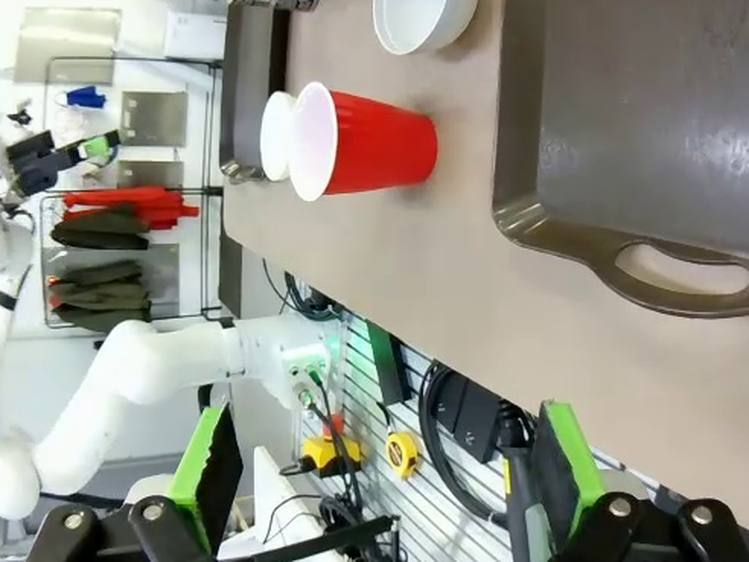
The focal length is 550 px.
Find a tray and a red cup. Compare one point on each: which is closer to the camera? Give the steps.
Tray: pixel (681, 66), depth ≈ 25.9 cm
Red cup: pixel (356, 143), depth ≈ 41.7 cm
Depths: 25.9 < 41.7
Closer: tray
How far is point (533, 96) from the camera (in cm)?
35.8
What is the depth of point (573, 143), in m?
0.336
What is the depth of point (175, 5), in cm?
405.2
